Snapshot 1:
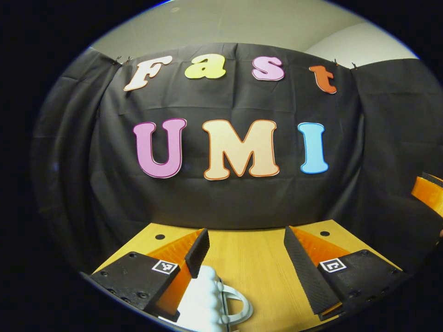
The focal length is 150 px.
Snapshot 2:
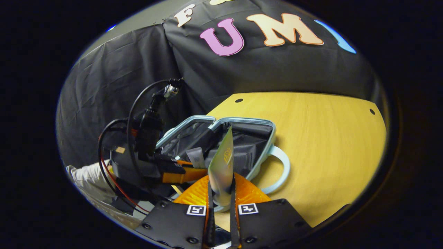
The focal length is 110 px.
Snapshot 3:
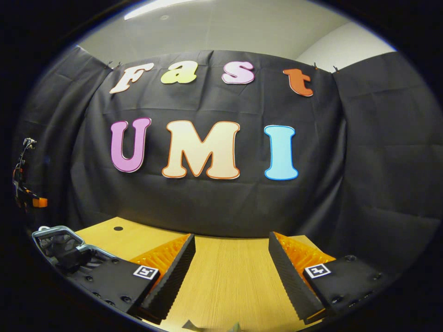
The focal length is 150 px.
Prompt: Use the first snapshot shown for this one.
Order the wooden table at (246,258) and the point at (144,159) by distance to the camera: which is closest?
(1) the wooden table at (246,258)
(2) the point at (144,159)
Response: 1

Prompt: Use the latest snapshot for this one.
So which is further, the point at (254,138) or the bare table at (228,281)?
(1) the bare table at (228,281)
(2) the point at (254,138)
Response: 2

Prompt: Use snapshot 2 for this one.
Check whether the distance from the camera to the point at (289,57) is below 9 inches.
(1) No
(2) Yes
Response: 1

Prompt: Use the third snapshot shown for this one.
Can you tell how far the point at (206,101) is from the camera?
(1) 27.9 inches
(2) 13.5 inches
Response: 1

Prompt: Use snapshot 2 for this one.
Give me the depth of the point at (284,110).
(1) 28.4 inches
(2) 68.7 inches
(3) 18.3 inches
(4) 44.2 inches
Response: 3

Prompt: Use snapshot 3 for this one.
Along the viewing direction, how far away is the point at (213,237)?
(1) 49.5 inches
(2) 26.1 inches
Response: 2

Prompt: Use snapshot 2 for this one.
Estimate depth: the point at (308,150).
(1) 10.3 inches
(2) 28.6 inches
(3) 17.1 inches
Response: 1

